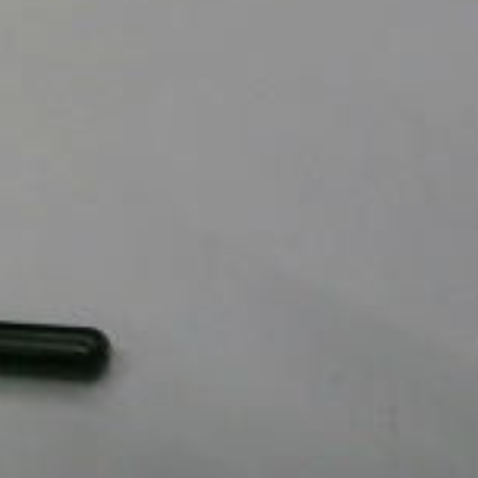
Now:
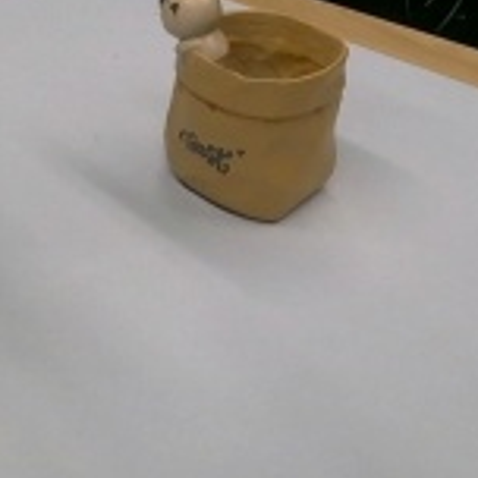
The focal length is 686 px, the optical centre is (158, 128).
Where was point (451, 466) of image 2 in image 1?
[19, 70]
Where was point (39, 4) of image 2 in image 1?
out of view
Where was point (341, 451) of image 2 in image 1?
out of view
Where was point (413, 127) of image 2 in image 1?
out of view
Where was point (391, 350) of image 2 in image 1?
out of view
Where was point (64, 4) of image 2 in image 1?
out of view
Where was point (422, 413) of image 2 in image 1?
[8, 47]
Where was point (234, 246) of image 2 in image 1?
out of view
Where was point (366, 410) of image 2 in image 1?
out of view
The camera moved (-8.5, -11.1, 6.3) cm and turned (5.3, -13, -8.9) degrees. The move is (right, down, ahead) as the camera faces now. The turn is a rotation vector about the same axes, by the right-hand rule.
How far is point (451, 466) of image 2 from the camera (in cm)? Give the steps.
Same point in image 1: (19, 70)
Lens distortion: small
Without the rotation = (19, 70) rotated by (-5.3, 13, 8.9) degrees = (182, 126)
Parallax in y = 126 - 466 = -340 px
Pixels from centre = 126 - 128 = -2 px
Depth = (focal length * move down - pixels from centre * move ahead) / parallax = (686 * (-11.1) - (-2) * 6.3) / (-340) = (-7614.6 - (-12.6)) / (-340) = -7602 / (-340) = 22.4 cm
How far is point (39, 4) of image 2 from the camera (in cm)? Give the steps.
Same point in image 1: out of view, so can't triangulate
Depth ≈ 55.6 cm
